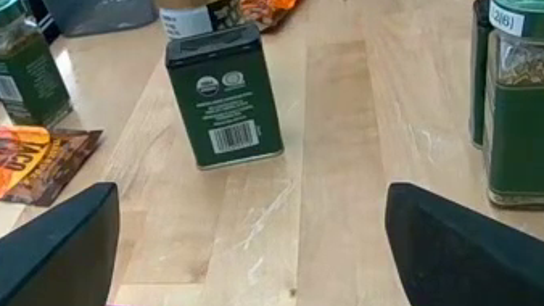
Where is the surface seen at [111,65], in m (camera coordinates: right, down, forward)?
(-0.161, -0.088, 0.503)

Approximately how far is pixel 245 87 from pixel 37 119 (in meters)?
0.204

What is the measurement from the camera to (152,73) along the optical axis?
1.553 feet

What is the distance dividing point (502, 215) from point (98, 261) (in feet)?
0.780

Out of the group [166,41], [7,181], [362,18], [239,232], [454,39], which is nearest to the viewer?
[239,232]

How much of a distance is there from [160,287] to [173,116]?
0.168 m

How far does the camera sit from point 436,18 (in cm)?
45.6

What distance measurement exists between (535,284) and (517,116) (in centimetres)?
19.4

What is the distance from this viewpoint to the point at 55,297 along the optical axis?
0.233 feet

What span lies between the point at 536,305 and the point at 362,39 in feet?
1.313

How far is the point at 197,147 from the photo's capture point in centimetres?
33.4

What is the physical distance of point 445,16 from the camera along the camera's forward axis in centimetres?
45.6

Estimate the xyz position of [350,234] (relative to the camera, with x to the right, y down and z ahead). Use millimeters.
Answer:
(39, 42, 283)

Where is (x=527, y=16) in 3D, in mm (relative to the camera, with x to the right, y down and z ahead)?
(100, -55, 219)

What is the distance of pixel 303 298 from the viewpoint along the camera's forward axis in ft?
0.837

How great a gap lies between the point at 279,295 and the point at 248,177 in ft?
0.303

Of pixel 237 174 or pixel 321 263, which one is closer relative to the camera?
pixel 321 263

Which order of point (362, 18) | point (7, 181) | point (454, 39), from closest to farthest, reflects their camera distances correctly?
1. point (7, 181)
2. point (454, 39)
3. point (362, 18)

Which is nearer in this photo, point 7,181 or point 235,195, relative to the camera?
point 235,195

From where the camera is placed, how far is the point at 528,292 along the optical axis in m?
0.072

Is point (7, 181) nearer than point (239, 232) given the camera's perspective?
No

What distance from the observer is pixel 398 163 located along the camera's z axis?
1.052 feet

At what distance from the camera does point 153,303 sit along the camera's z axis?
0.265 m
